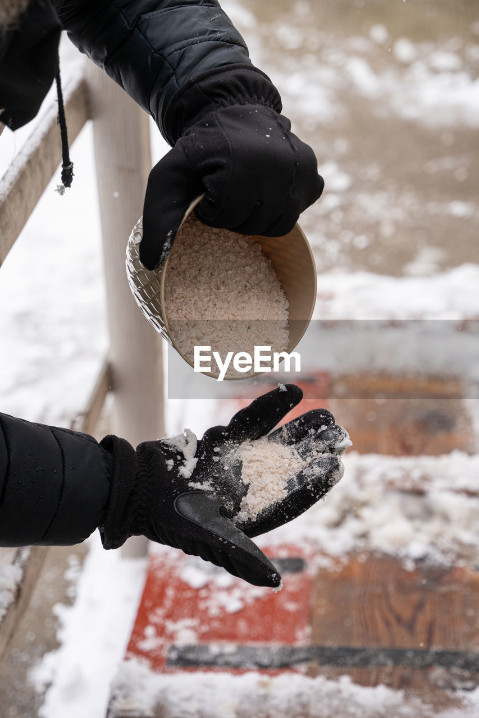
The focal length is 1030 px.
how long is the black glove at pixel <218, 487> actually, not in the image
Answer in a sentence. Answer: I'd put the black glove at pixel <218, 487> at 9.3 inches.
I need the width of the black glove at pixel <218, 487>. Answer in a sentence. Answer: I'd put it at 5.7 inches.
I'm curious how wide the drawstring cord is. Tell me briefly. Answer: Close to 0.2 inches.
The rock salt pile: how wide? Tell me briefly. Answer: About 4.4 inches across.
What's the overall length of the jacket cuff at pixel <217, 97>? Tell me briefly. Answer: Roughly 3.9 inches at its longest.
